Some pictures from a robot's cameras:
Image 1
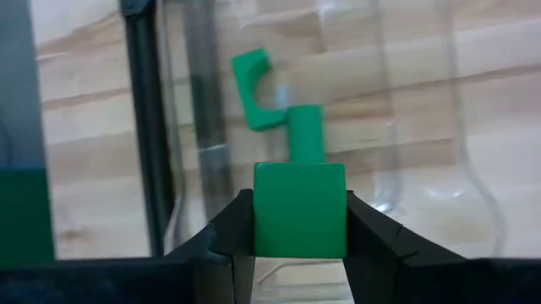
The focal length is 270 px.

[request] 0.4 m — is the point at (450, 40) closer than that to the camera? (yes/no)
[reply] yes
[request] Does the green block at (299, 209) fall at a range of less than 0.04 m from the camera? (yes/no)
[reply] no
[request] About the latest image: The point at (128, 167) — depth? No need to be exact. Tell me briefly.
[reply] Maybe 0.27 m.
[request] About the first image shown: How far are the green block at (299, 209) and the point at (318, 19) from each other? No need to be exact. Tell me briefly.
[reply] About 0.21 m.
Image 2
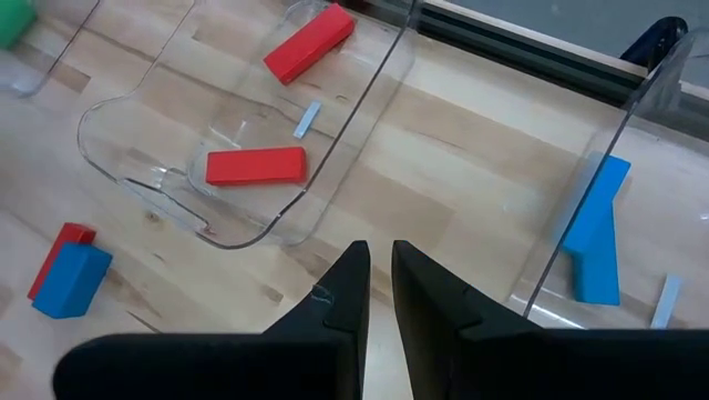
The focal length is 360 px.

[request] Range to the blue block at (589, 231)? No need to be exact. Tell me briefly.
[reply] Depth: 0.26 m.
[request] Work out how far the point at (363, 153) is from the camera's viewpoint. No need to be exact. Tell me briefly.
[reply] It's roughly 0.32 m from the lens.
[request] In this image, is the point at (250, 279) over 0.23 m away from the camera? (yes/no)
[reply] yes
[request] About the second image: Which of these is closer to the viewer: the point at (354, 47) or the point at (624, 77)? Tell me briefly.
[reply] The point at (624, 77).
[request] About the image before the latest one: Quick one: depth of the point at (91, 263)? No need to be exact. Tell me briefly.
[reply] Its depth is about 0.04 m.
